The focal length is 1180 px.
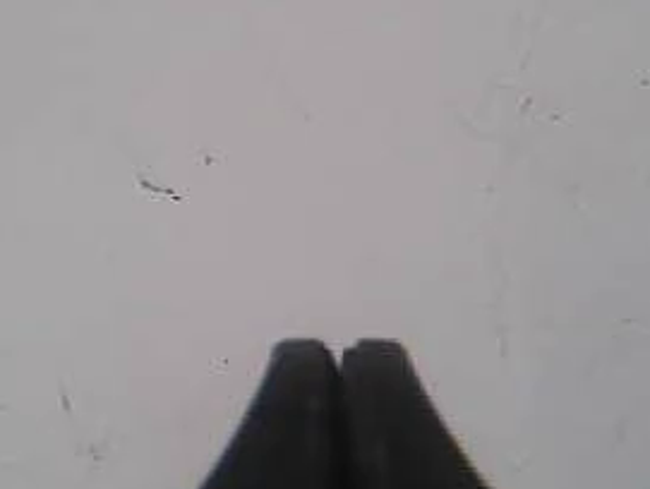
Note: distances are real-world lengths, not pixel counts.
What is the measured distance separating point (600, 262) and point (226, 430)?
102mm

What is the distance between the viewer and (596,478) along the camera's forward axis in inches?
10.25

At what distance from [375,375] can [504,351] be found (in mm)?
178

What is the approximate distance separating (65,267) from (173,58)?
0.087 meters

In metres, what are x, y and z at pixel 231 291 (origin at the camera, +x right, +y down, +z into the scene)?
(-0.023, 0.012, 0.299)

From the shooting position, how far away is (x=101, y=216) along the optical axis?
31.8 cm

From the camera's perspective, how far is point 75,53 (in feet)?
1.202

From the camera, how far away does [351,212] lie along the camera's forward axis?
315 mm

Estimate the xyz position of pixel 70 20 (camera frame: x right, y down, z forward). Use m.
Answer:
(-0.083, -0.073, 0.378)

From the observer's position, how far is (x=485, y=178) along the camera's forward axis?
0.322 meters

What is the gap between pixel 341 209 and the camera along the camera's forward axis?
1.035 feet

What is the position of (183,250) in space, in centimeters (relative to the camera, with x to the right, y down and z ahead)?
(-3.7, 0.1, 30.9)

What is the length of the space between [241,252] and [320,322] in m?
0.031

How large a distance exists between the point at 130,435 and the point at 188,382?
0.018 meters

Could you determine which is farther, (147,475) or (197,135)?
(197,135)

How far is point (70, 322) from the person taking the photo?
0.294 meters

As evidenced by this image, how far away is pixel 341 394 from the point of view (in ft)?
0.343

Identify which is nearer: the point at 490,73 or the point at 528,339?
the point at 528,339

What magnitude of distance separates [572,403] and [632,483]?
0.072 ft

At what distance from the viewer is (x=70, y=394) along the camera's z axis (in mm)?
280
